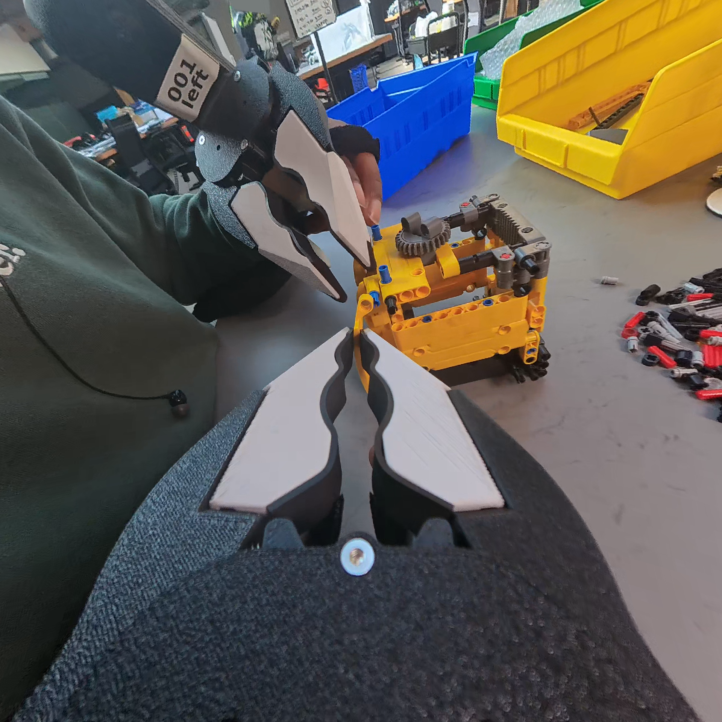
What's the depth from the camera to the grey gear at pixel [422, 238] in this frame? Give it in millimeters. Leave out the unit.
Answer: 157
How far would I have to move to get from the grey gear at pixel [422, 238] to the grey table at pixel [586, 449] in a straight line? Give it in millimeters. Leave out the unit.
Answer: 144
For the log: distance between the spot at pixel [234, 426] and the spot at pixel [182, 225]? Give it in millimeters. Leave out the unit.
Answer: 344
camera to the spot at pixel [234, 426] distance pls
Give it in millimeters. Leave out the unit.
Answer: 82
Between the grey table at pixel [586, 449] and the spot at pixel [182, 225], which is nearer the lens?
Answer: grey table at pixel [586, 449]
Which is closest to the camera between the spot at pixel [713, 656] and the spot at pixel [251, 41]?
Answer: spot at pixel [713, 656]
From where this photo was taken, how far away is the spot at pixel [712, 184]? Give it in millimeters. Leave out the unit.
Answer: 269
